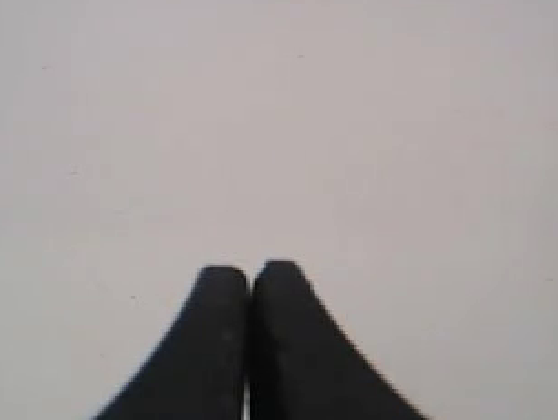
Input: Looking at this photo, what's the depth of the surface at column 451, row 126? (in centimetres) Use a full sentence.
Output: The depth at the surface at column 451, row 126 is 51.6 cm.
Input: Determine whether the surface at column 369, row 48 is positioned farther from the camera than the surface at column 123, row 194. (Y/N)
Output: Y
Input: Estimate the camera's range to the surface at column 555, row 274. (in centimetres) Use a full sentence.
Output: Relative to the camera, the surface at column 555, row 274 sits at a depth of 41.7 cm.
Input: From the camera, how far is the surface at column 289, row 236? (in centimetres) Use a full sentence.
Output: The distance between the camera and the surface at column 289, row 236 comes out to 43.0 cm.
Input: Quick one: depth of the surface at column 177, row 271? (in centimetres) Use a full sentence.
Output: Seen from the camera, the surface at column 177, row 271 lies at a depth of 40.7 cm.
